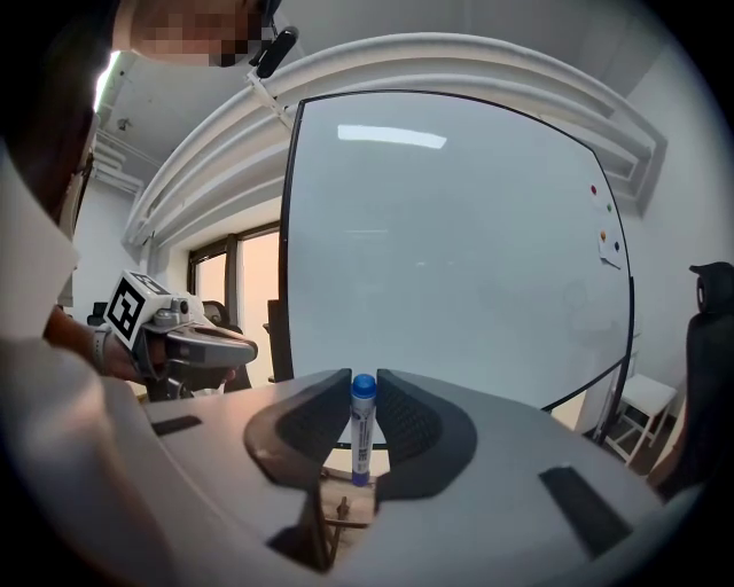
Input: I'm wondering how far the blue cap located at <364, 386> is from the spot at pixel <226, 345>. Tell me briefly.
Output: Estimated: 0.16 m.
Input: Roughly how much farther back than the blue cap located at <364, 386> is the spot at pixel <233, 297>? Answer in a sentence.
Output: It's 1.28 m farther away.
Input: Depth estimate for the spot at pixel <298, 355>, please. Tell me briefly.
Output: 0.31 m.
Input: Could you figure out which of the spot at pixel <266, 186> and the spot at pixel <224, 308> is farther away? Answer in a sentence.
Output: The spot at pixel <266, 186> is deeper.
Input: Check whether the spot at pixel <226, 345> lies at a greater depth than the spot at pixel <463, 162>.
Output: no
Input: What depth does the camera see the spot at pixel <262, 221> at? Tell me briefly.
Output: 1.24 m or so.
